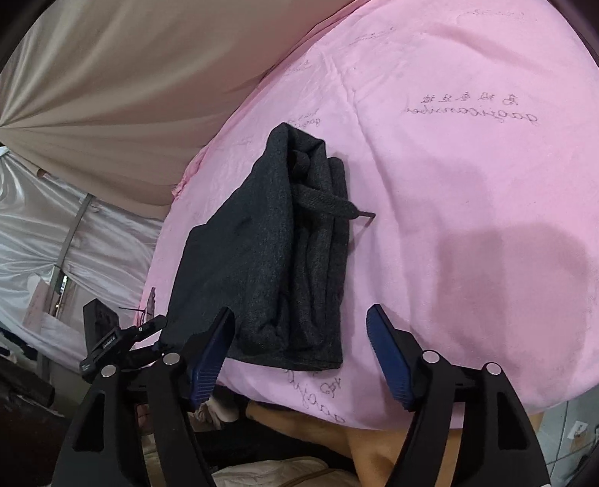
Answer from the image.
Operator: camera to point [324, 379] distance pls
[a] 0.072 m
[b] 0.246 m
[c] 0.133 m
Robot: [c]
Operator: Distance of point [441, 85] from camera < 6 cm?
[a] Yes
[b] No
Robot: [b]
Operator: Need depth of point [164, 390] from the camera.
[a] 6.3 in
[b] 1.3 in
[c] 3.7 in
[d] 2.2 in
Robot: [d]
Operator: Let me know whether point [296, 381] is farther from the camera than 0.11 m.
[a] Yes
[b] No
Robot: [a]
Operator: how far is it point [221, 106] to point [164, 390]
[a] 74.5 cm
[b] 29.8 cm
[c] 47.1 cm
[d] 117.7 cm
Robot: [a]
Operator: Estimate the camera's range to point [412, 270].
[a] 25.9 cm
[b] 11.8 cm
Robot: [b]
